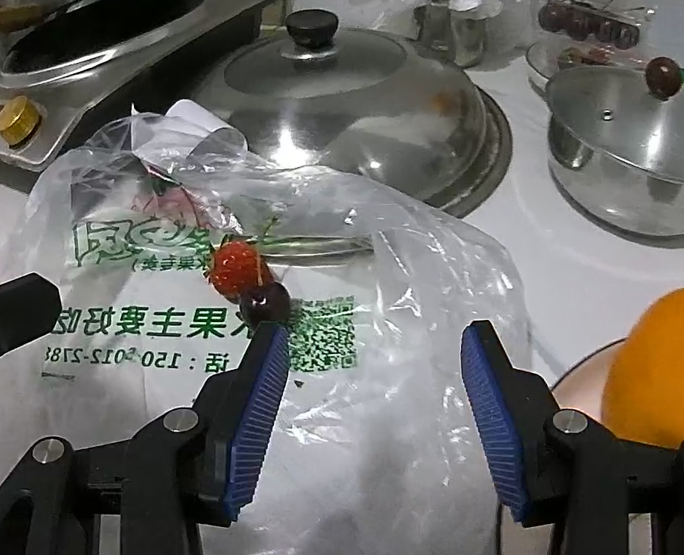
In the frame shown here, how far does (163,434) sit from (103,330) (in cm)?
21.6

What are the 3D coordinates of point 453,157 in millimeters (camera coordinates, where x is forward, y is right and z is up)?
(318, 79, 85)

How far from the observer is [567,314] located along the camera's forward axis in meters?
0.24

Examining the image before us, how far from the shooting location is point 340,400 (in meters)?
0.22

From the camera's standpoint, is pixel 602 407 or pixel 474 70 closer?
pixel 602 407

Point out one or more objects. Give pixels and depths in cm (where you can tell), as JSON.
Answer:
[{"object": "small lidded pot", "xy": [646, 162]}, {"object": "plate", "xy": [578, 385], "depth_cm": 18.3}]

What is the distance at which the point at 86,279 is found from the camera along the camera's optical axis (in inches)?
11.36

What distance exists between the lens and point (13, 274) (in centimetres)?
21.2

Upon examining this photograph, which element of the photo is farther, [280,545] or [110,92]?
[110,92]

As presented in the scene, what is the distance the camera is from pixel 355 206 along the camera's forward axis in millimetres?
222

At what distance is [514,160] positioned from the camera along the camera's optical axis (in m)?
0.34

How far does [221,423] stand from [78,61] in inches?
16.26

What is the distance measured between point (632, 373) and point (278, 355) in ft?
0.42

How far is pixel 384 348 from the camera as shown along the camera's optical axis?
223 millimetres

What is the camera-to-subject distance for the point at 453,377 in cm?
17.3

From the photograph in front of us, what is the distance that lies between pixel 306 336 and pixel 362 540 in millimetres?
114

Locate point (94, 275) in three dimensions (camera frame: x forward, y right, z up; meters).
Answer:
(0.289, -0.169, -0.004)

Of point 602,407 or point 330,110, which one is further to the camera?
point 330,110
